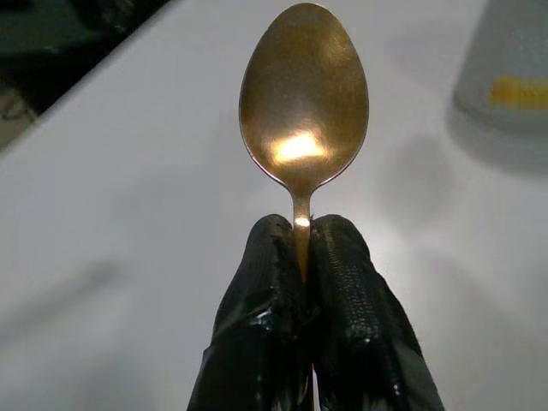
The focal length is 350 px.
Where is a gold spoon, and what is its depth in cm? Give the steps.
Pixel: (305, 104)
Opposite edges: (241, 114), (351, 159)
Size in the image = √((351 - 241)² + (159 - 114)²) = 119 px
Real size ≈ 4.1 cm
Distance = focal length · real size / size in the image = 350 · 4.1 / 119 = 12.1 cm
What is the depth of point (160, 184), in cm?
21.2
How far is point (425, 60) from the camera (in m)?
0.26
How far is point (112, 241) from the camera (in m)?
0.19
